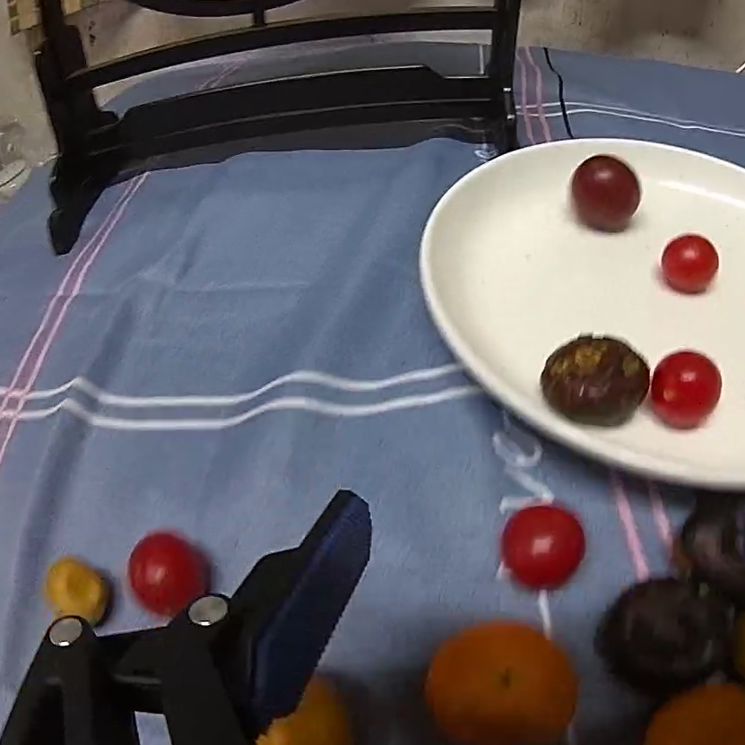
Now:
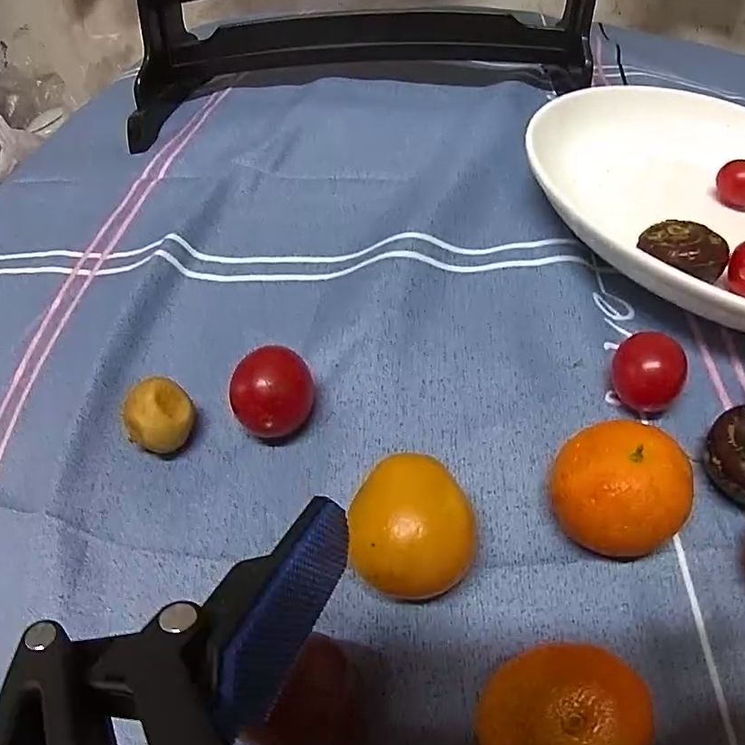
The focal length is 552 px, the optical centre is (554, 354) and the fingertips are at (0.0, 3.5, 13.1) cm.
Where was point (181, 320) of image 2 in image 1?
[89, 480]
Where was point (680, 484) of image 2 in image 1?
[552, 703]
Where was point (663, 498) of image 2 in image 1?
[533, 718]
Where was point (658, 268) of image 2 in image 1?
[554, 421]
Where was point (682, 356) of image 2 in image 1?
[579, 529]
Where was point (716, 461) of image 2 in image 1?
[610, 653]
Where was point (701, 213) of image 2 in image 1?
[625, 316]
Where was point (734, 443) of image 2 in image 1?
[630, 638]
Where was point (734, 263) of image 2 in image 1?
[657, 383]
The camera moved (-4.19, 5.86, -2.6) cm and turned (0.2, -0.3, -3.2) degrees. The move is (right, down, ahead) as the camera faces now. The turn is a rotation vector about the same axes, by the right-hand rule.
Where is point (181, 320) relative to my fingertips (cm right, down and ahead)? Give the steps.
Same point in image 1: (89, 480)
Lens distortion: too large to triangulate
Estimated depth ≈ 19.9 cm
Right of the camera ≈ -16.1 cm
Down from the camera ≈ -1.5 cm
From the fingertips = (right, down, depth) − fingertips = (-16.1, -1.5, 19.9) − (0.0, 3.5, 13.1) = (-16.1, -5.0, 6.8) cm
Would the fingertips close on that exact spot? no
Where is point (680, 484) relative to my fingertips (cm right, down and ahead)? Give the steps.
Same point in image 1: (552, 703)
Lens distortion: too large to triangulate
Estimated depth ≈ 15.6 cm
Right of the camera ≈ 3.7 cm
Down from the camera ≈ 3.8 cm
From the fingertips = (right, down, depth) − fingertips = (3.7, 3.8, 15.6) − (0.0, 3.5, 13.1) = (3.7, 0.3, 2.5) cm
Would the fingertips close on that exact spot? no
